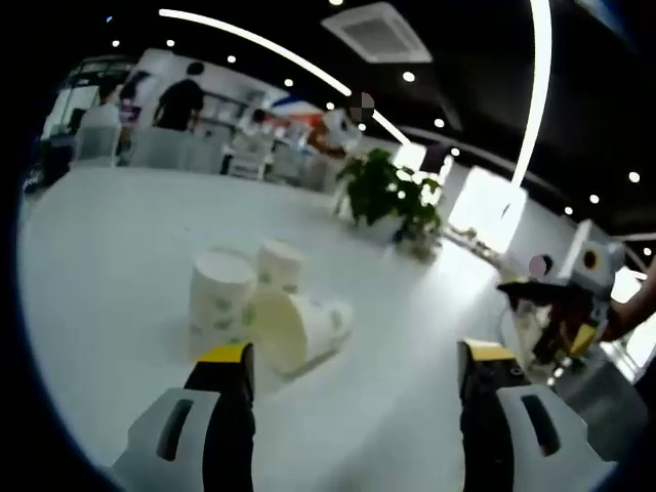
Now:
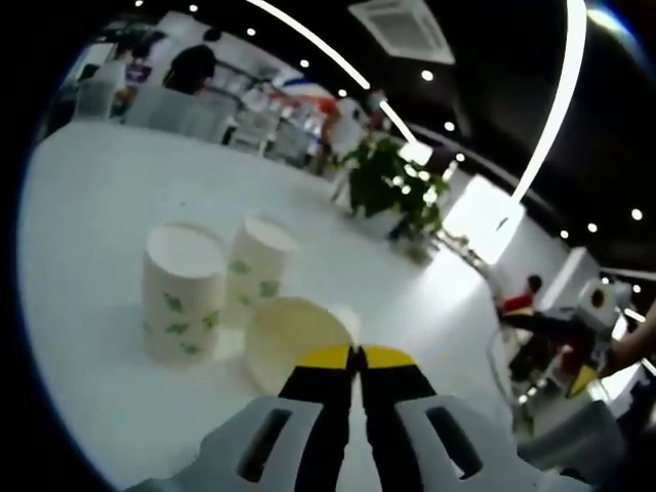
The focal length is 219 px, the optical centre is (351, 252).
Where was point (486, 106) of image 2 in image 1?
[471, 97]
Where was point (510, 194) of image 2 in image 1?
[510, 179]
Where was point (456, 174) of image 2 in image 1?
[454, 169]
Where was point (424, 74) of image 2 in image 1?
[406, 76]
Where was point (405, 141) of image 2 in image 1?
[399, 144]
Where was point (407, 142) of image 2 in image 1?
[401, 145]
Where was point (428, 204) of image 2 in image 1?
[424, 204]
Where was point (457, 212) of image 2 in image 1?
[461, 206]
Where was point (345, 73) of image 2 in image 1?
[329, 86]
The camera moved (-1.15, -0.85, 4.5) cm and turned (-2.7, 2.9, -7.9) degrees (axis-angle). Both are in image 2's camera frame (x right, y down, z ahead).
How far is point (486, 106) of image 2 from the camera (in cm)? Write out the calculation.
Same point in image 1: (471, 97)
Lens distortion: too large to triangulate
Depth ≈ 221.8 cm
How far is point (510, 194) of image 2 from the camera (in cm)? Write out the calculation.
Same point in image 1: (510, 179)
Lens distortion: too large to triangulate
Depth ≈ 386.8 cm
